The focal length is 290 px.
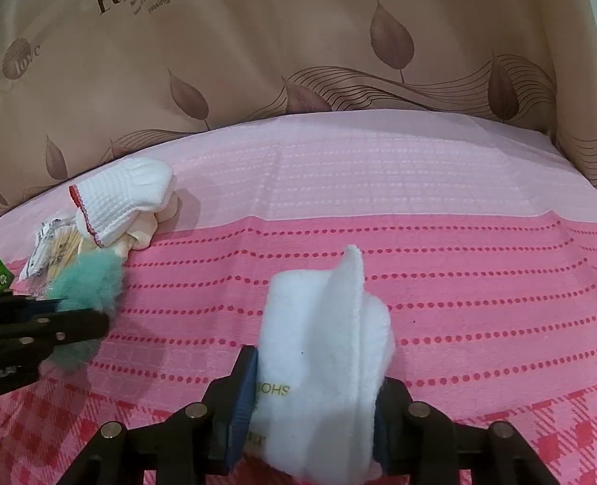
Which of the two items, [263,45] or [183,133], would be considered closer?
[263,45]

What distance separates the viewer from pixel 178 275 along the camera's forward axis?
177mm

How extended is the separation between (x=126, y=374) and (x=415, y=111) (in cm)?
39.6

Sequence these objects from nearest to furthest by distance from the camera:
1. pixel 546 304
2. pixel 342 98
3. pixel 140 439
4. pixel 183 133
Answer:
1. pixel 140 439
2. pixel 546 304
3. pixel 342 98
4. pixel 183 133

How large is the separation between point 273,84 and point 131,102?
0.208 meters

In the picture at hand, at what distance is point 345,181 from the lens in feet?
0.739

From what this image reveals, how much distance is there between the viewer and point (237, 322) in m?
0.144

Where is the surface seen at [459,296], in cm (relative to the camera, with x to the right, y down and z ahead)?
(8.4, 2.6, 13.5)

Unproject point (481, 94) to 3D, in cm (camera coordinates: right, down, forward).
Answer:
(23.7, -20.6, 29.7)

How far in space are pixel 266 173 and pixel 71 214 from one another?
27.3 cm

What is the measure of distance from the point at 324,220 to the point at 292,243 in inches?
1.12

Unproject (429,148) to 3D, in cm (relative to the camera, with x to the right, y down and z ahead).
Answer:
(12.5, -9.5, 25.4)

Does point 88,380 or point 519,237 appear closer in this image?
point 88,380

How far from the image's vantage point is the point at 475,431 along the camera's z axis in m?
0.060

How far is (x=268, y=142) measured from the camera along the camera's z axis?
0.990 feet

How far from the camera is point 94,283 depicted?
15.1 cm

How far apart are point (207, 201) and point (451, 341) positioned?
20.5 centimetres

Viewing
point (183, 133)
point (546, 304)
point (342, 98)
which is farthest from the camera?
point (183, 133)

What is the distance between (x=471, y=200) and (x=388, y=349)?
0.521ft

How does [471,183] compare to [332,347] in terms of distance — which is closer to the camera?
[332,347]

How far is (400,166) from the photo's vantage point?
234mm

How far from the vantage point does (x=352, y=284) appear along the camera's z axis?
0.095 m

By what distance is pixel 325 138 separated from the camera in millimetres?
289
